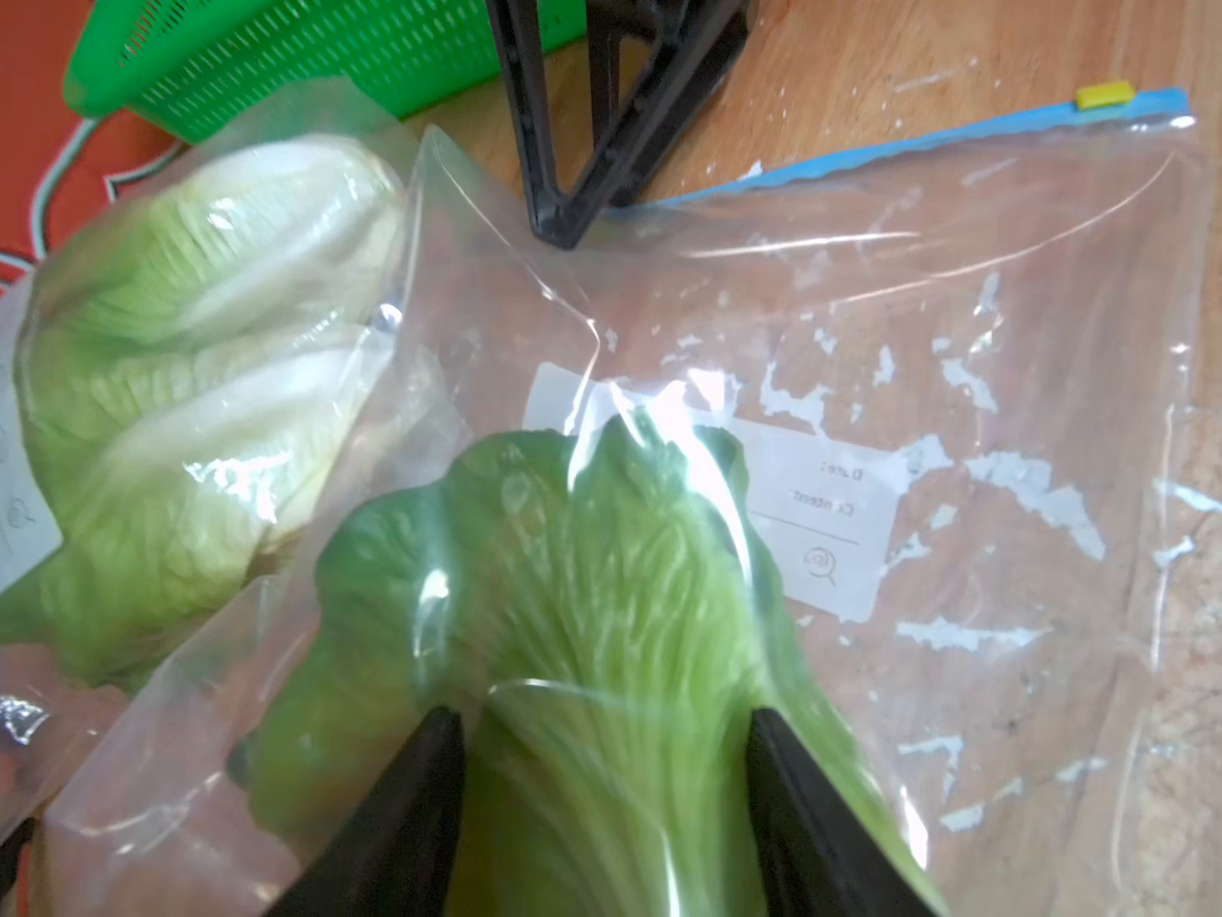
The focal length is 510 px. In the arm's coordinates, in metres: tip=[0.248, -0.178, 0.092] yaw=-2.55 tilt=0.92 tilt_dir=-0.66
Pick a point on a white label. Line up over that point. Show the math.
White label: at (826, 488)
Spot straight below the gripper: (703, 706)
Offset right in the image ≈ 0.045 m
Offset up in the image ≈ 0.062 m
Image right, in the arm's axes = (cos(yaw), sin(yaw)) = (cos(-2.55), sin(-2.55)) = (-0.830, -0.558)
Image up, in the arm's axes = (-sin(yaw), cos(yaw)) = (0.558, -0.830)
Move = offset right × image right + offset up × image up = 0.045 × (-0.830, -0.558) + 0.062 × (0.558, -0.830) = (-0.003, -0.077) m
Goal = tip + move = (0.248, -0.178) + (-0.003, -0.077) = (0.245, -0.255) m
Length of the move = √((-0.003)² + (-0.077)²) = 0.077 m
Lined up to begin with (within 0.02 m)? 0.077 ≥ 0.02, so no
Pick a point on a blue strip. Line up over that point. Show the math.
Blue strip: at (1168, 103)
Spot straight below the gripper: (703, 706)
Offset right in the image ≈ 0.167 m
Offset up in the image ≈ 0.171 m
Image right, in the arm's axes = (cos(yaw), sin(yaw)) = (cos(-2.55), sin(-2.55)) = (-0.830, -0.558)
Image up, in the arm's axes = (-sin(yaw), cos(yaw)) = (0.558, -0.830)
Move = offset right × image right + offset up × image up = 0.167 × (-0.830, -0.558) + 0.171 × (0.558, -0.830) = (-0.043, -0.235) m
Goal = tip + move = (0.248, -0.178) + (-0.043, -0.235) = (0.205, -0.413) m
Length of the move = √((-0.043)² + (-0.235)²) = 0.239 m
Lined up to begin with (within 0.02 m)? 0.239 ≥ 0.02, so no
